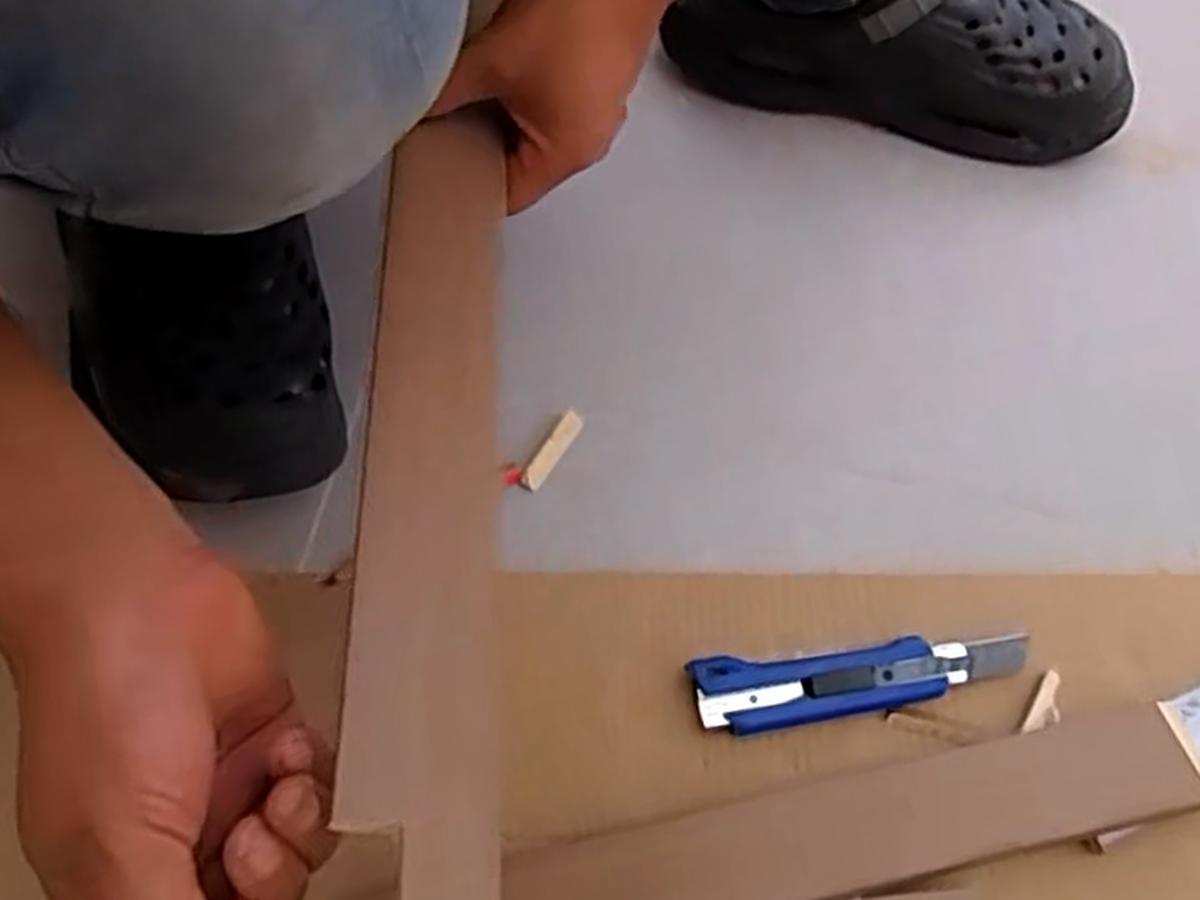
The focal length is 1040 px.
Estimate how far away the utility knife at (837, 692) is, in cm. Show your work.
Opposite edges: (693, 698), (1025, 664)
Physical span parallel to the image plane: about 17.0 cm
Apparent span = sqrt((1025 - 693)^2 + (698 - 664)^2) = 334 px
Depth = focal length * physical span / apparent span = 1040 * 17.0 / 334 = 52.9 cm
